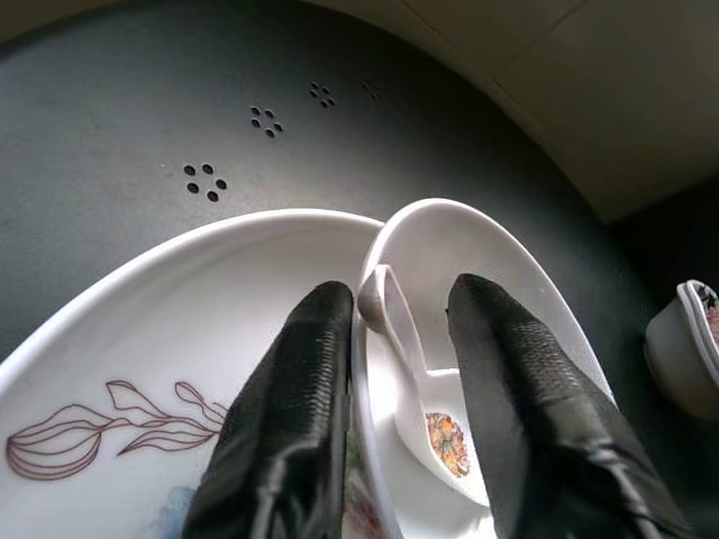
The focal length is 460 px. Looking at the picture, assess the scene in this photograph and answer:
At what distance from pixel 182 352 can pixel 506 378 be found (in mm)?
102

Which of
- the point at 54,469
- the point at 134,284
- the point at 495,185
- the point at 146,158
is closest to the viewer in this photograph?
the point at 54,469

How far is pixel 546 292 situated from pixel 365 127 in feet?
0.473

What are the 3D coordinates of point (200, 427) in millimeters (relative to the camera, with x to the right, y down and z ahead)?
(-40, 41, 117)

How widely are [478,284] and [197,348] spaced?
8.9 centimetres

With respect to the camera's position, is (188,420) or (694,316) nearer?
(188,420)

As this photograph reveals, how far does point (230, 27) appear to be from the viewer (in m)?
0.223

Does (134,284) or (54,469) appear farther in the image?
(134,284)

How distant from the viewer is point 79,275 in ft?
0.394

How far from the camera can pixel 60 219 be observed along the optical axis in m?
0.127

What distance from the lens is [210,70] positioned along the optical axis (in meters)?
0.199

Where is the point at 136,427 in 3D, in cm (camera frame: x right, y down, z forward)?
(-5.8, 4.2, 12.0)

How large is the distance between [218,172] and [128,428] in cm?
9.5

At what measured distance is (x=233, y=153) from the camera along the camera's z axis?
184 millimetres

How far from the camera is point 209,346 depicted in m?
0.143

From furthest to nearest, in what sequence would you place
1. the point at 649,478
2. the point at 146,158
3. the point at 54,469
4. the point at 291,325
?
the point at 146,158, the point at 54,469, the point at 291,325, the point at 649,478

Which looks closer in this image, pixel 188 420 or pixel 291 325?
pixel 291 325

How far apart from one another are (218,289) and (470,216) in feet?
0.294

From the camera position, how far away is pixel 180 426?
11.4 cm

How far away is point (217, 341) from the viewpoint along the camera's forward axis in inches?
5.69

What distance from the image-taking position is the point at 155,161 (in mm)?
157

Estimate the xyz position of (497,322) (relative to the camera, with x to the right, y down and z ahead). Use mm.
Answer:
(24, 10, 77)

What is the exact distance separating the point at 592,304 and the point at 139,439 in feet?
1.198
